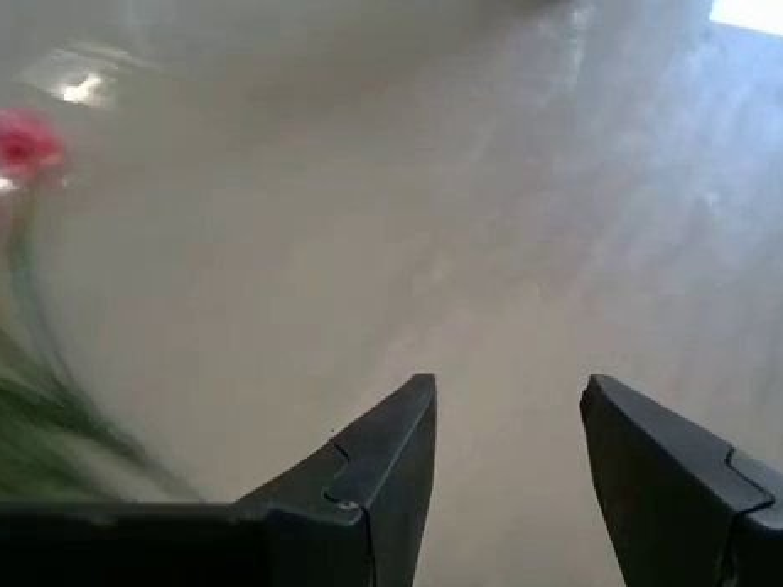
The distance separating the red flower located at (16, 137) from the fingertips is 282 millimeters.
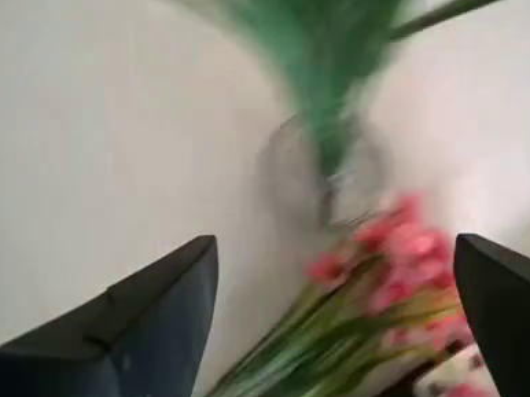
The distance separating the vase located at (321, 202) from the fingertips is 190 millimeters.
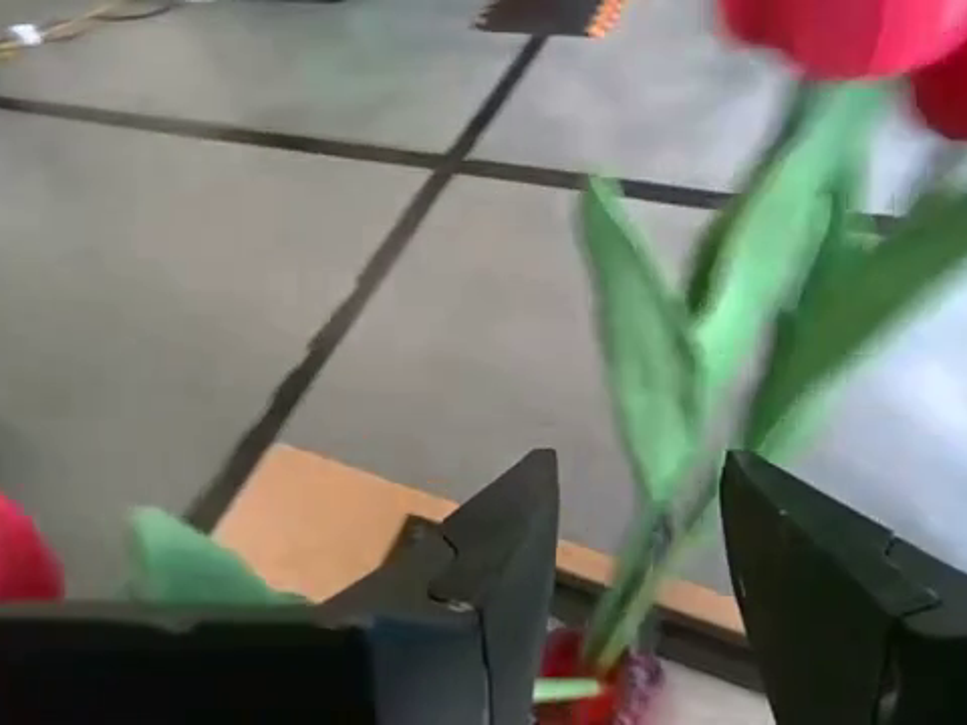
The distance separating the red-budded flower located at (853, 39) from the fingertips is 74 millimeters.
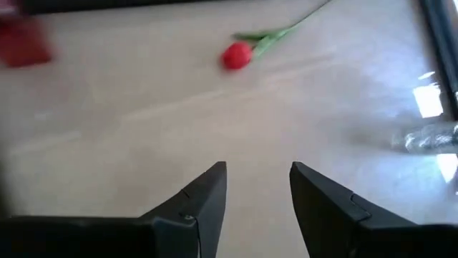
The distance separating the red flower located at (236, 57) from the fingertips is 264 millimeters.
